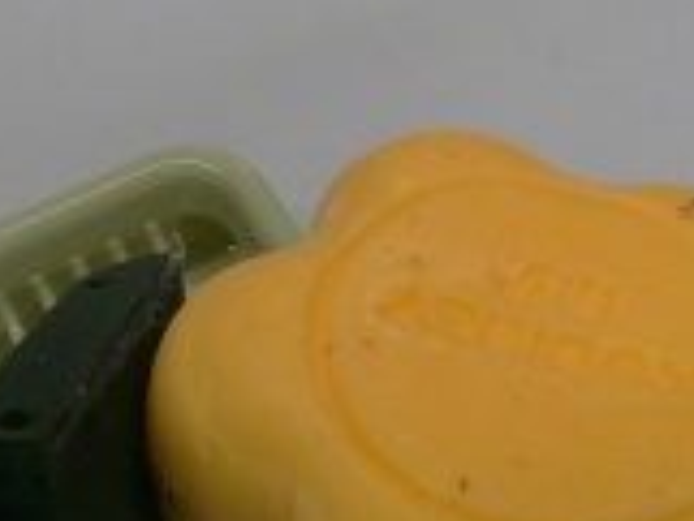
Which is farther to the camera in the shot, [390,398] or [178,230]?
[178,230]

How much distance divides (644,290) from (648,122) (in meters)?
0.181

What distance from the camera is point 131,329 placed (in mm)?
83

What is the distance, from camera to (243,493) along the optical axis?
0.071 meters

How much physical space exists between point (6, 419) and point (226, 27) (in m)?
0.207

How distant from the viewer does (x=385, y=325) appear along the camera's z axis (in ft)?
0.243

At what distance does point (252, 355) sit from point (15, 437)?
18mm

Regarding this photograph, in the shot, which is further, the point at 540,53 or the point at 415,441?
the point at 540,53

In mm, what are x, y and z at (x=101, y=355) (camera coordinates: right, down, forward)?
(-20, 8, 77)

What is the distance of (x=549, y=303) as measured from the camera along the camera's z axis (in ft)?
0.242

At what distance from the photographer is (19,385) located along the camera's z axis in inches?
2.90

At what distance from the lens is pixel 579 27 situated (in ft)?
0.849

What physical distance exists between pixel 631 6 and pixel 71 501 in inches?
9.28

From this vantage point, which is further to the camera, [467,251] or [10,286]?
[10,286]

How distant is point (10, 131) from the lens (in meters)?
0.248

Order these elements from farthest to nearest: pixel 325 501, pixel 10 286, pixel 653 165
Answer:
1. pixel 653 165
2. pixel 10 286
3. pixel 325 501

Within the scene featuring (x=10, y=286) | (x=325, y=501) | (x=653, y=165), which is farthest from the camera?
(x=653, y=165)

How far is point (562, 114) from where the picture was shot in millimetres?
244

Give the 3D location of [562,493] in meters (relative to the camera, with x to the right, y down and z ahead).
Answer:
(0.015, 0.016, 0.065)

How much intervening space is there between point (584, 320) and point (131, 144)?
0.190m

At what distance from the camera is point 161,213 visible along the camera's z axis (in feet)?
0.669

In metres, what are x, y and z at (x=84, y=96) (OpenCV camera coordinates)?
(-0.070, -0.044, 0.252)

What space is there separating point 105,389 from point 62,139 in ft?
0.604
